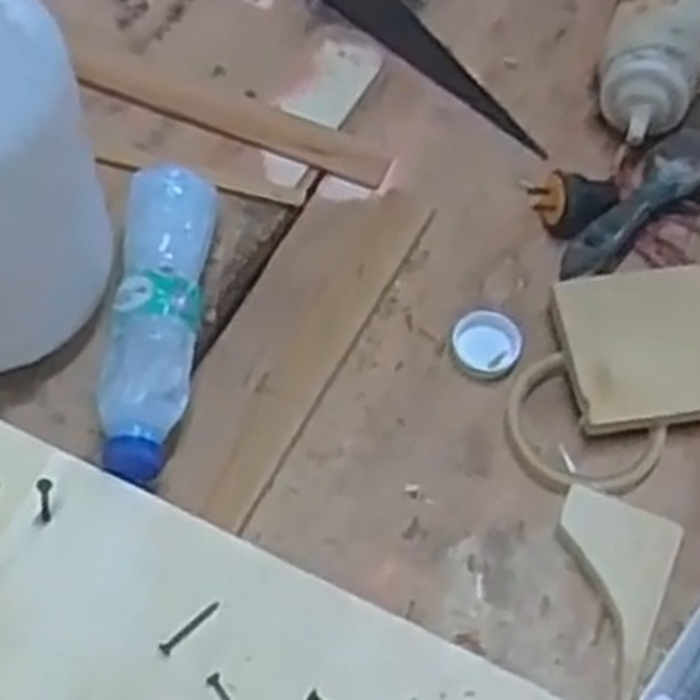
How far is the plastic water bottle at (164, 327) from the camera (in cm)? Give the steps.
Endpoints: (179, 166), (128, 482)
Actual size ~ 18.3 cm
Size in pixels = sqrt((179 - 128)**2 + (482 - 166)**2) = 320 px
Focal length ~ 1130 px
Depth = focal length * actual size / size in pixels = 1130 * 18.3 / 320 = 64.6 cm
